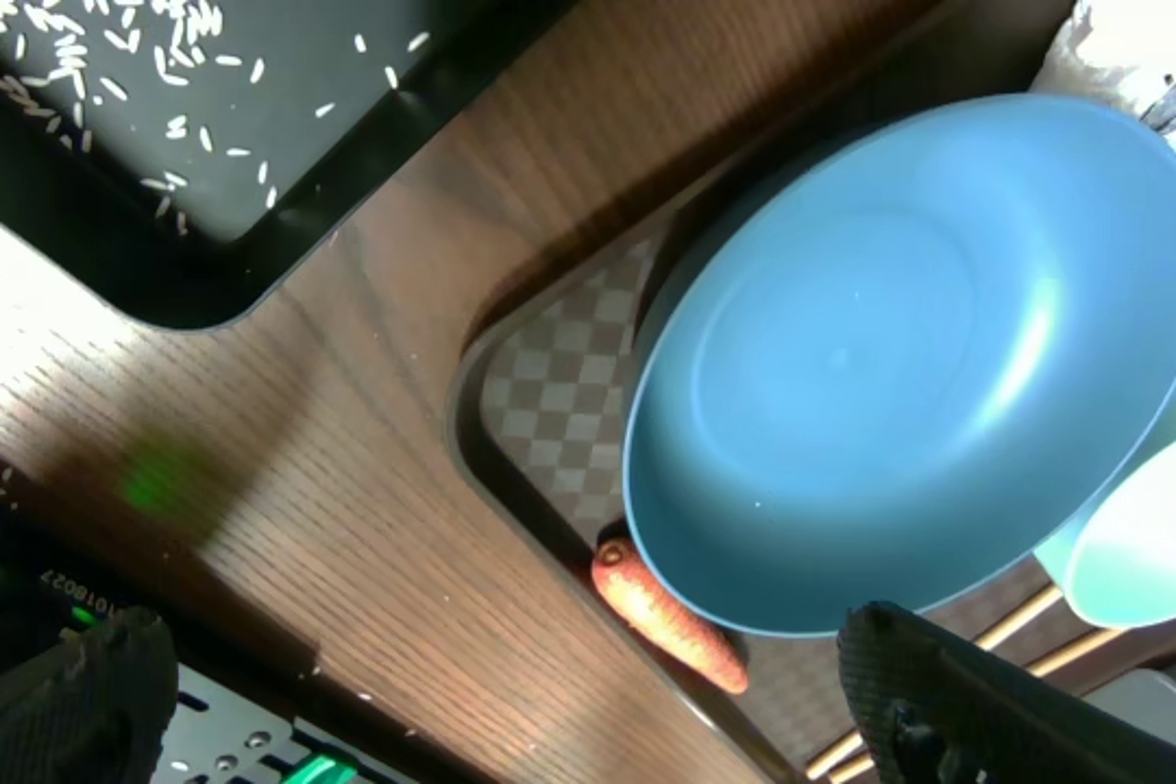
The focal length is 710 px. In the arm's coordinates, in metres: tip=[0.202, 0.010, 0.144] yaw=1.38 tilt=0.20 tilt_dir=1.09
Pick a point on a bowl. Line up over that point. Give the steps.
Bowl: pixel (915, 351)
Going straight down, the gripper lands at: (408, 268)
Error right in the picture ≈ 0.191 m
Error up in the picture ≈ -0.041 m
Picture right, in the arm's axes = (cos(yaw), sin(yaw)) = (cos(1.38), sin(1.38)) = (0.190, 0.982)
Picture up, in the arm's axes = (-sin(yaw), cos(yaw)) = (-0.982, 0.190)
Move = error right × picture right + error up × picture up = 0.191 × (0.190, 0.982) + (-0.041) × (-0.982, 0.190) = (0.077, 0.180) m
Target = tip + move = (0.202, 0.010) + (0.077, 0.180) = (0.279, 0.190) m
Length of the move = √(0.077² + 0.180²) = 0.196 m
Already lined up (within 0.02 m)? 0.196 ≥ 0.02, so no
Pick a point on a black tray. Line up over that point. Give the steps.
Black tray: pixel (184, 284)
Going straight down, the gripper lands at: (408, 268)
Error right in the picture ≈ -0.064 m
Error up in the picture ≈ 0.006 m, ignoring height (the point only appears below the landing spot because of the viewpoint)
Picture right, in the arm's axes = (cos(yaw), sin(yaw)) = (cos(1.38), sin(1.38)) = (0.190, 0.982)
Picture up, in the arm's axes = (-sin(yaw), cos(yaw)) = (-0.982, 0.190)
Move = error right × picture right + error up × picture up = -0.064 × (0.190, 0.982) + 0.006 × (-0.982, 0.190) = (-0.018, -0.062) m
Target = tip + move = (0.202, 0.010) + (-0.018, -0.062) = (0.184, -0.052) m
Length of the move = √((-0.018)² + (-0.062)²) = 0.065 m
Already lined up (within 0.02 m)? 0.065 ≥ 0.02, so no
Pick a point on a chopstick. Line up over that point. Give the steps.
Chopstick: pixel (1026, 608)
Going straight down, the gripper lands at: (408, 268)
Error right in the picture ≈ 0.319 m
Error up in the picture ≈ -0.209 m
Picture right, in the arm's axes = (cos(yaw), sin(yaw)) = (cos(1.38), sin(1.38)) = (0.190, 0.982)
Picture up, in the arm's axes = (-sin(yaw), cos(yaw)) = (-0.982, 0.190)
Move = error right × picture right + error up × picture up = 0.319 × (0.190, 0.982) + (-0.209) × (-0.982, 0.190) = (0.266, 0.274) m
Target = tip + move = (0.202, 0.010) + (0.266, 0.274) = (0.468, 0.284) m
Length of the move = √(0.266² + 0.274²) = 0.382 m
Already lined up (within 0.02 m)? 0.382 ≥ 0.02, so no
